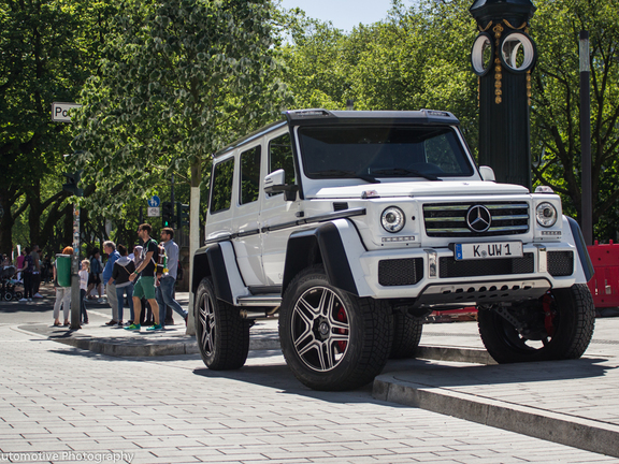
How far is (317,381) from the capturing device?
687cm

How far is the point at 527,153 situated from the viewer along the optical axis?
457 inches

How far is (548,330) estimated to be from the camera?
7.55 meters

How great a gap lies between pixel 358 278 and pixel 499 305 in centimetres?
179

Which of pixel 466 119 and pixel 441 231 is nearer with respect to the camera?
pixel 441 231

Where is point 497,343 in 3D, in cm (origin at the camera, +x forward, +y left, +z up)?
(798, -176, -105)

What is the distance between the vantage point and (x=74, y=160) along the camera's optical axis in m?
14.7

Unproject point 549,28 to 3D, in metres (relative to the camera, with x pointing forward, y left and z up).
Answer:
(28.97, -8.21, 6.96)

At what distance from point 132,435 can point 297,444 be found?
39.9 inches

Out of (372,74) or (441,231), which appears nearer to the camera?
(441,231)

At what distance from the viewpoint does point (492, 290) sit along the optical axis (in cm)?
668

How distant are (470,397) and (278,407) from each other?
1.42 m

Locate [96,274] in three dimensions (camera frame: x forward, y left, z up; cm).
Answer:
(2746, 686, -137)

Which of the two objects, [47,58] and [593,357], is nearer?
[593,357]

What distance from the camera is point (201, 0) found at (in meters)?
14.1

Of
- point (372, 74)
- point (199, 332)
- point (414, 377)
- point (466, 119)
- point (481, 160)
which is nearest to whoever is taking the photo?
point (414, 377)

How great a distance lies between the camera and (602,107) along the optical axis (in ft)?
98.8

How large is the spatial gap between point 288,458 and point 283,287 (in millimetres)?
2962

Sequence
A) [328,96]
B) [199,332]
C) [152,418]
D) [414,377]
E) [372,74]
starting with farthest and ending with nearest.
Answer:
[328,96] → [372,74] → [199,332] → [414,377] → [152,418]

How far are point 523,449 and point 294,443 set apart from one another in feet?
4.21

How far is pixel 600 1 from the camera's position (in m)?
28.9

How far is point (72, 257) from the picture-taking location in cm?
1619

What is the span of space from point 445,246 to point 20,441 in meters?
3.34
